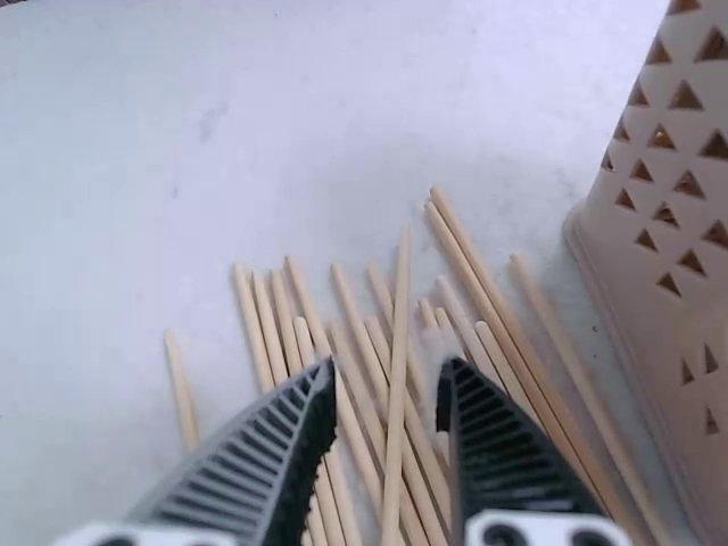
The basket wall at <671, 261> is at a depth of 5.8 inches.
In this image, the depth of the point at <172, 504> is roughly 3.2 inches.
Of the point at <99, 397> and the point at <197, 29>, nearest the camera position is the point at <99, 397>.
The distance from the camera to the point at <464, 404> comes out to 4.7 inches.
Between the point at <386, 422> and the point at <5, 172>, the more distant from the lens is the point at <5, 172>.
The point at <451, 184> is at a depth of 9.3 inches.
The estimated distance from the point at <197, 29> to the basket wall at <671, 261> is 11.0 inches.
